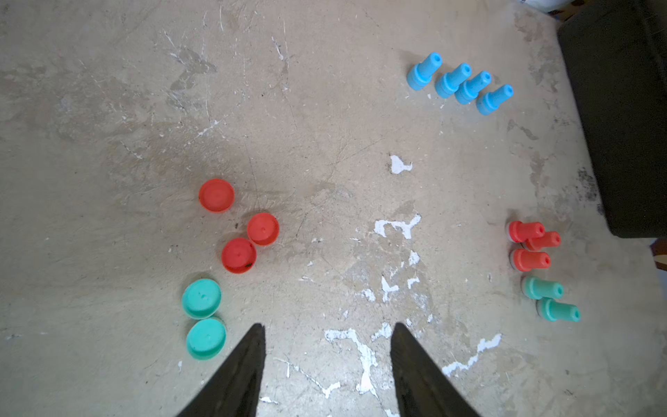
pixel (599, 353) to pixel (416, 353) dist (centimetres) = 45.4
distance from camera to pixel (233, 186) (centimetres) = 20.2
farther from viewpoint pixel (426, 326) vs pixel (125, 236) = pixel (426, 326)
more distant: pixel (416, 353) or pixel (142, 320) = pixel (142, 320)
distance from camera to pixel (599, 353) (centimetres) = 32.6
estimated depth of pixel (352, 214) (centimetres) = 23.5
